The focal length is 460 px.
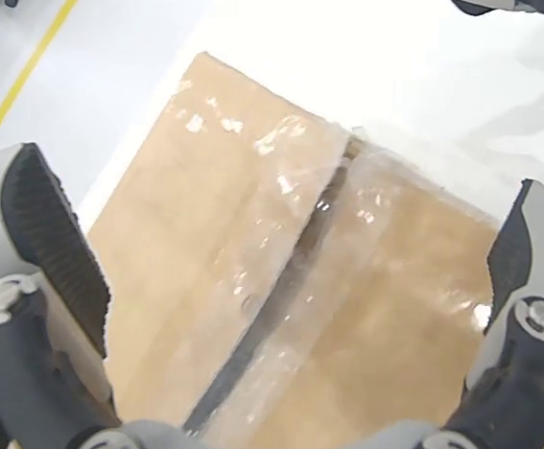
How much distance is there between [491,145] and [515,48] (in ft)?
0.240

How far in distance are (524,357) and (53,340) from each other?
83 mm

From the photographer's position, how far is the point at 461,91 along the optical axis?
32.1 cm

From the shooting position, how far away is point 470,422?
74mm

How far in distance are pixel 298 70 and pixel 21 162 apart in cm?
34.3

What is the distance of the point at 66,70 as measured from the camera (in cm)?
185.7

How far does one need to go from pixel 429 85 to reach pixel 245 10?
22.9 cm

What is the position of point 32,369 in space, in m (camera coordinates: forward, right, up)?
(0.077, -0.038, -0.023)

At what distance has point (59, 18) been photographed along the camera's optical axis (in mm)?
2007

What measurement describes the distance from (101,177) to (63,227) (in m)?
0.449

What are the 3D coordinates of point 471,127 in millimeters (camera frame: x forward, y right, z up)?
(313, 141, 68)

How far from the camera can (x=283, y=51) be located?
0.423 metres

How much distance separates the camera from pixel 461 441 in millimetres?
65

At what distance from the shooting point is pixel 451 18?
0.335 m

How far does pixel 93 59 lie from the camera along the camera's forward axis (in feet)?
5.800

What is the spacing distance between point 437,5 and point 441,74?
0.063m

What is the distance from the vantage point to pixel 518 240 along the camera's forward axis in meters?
0.103

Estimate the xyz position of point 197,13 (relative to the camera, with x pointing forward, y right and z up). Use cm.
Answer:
(149.7, -25.8, 71.8)
